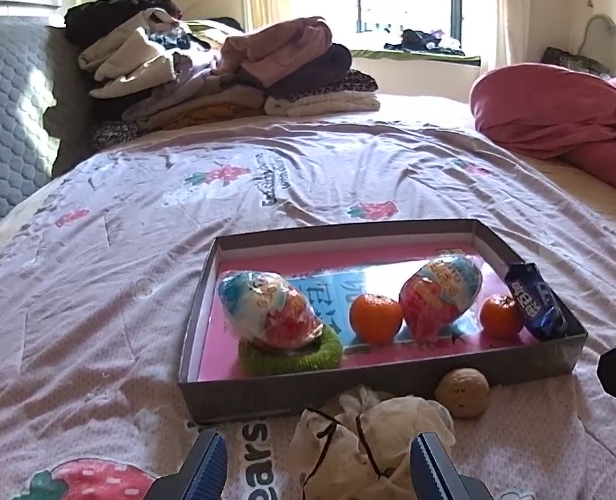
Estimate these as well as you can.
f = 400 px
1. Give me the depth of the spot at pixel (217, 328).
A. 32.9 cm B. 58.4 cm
A. 32.9 cm
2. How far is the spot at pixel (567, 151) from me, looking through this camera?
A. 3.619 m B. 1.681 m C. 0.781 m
C. 0.781 m
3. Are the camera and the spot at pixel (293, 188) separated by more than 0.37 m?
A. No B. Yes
B. Yes
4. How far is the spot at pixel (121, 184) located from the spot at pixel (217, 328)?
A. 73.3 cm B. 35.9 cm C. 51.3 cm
C. 51.3 cm
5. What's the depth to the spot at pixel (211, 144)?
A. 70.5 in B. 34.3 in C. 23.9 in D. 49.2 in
B. 34.3 in
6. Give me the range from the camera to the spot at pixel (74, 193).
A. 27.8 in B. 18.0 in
A. 27.8 in
